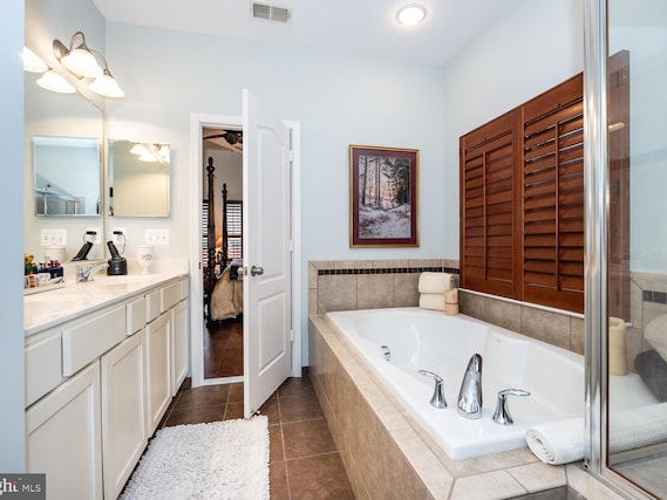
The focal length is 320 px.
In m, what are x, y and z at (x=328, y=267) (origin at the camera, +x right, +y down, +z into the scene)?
(-0.04, 0.14, 2.61)

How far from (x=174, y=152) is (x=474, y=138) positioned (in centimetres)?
224

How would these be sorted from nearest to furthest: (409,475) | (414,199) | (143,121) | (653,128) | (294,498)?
1. (409,475)
2. (653,128)
3. (294,498)
4. (143,121)
5. (414,199)

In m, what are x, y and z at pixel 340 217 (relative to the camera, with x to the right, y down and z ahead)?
(0.06, -0.27, 2.64)

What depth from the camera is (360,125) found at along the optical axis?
8.76 feet

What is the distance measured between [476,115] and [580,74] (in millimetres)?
846

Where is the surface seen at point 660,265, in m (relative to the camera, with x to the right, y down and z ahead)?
(1.06, 0.05, 1.01)

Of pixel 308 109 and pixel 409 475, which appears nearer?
pixel 409 475

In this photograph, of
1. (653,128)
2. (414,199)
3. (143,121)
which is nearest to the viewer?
(653,128)

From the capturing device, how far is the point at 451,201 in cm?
268

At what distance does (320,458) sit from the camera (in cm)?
156

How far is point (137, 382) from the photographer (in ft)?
4.82

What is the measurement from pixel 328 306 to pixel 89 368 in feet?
5.63

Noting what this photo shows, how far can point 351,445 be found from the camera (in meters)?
1.37

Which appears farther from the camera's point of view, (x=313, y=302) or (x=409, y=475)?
(x=313, y=302)

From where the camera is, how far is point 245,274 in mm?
1895

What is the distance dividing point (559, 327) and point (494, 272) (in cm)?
58

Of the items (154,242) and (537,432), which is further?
(154,242)

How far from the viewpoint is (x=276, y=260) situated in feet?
7.55

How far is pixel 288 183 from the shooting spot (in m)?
2.50

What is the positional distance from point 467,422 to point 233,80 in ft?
8.67

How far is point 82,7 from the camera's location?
1999 mm

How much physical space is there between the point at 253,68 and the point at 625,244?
2571mm
